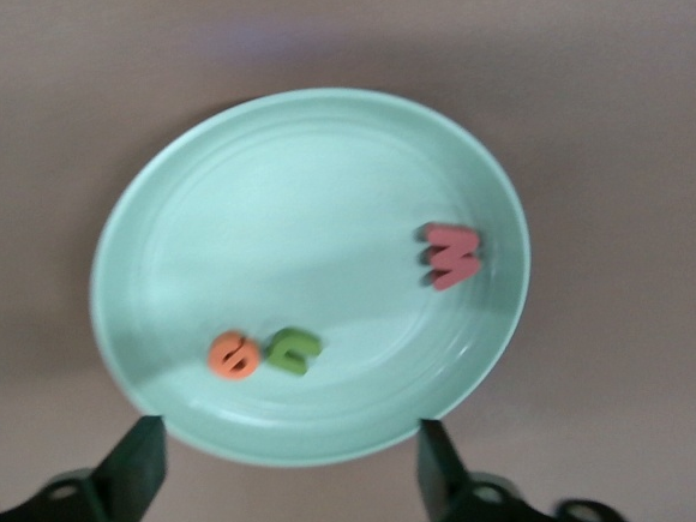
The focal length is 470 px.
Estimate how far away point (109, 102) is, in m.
0.182
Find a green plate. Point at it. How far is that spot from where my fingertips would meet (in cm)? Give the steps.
Where the fingertips would meet: pixel (295, 432), depth ≈ 16.4 cm
Green plate: pixel (276, 219), depth ≈ 21.2 cm
Ahead = object depth − fingertip depth = 21.2 − 16.4 = 4.8 cm
Right of the fingertips ≈ -1.2 cm
Down from the fingertips ≈ -8.0 cm
Distance = √(ahead² + right² + down²) = √(4.8² + (-1.2)² + (-8.0)²) = 9.4 cm
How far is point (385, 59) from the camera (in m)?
0.192
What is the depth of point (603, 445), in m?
0.344
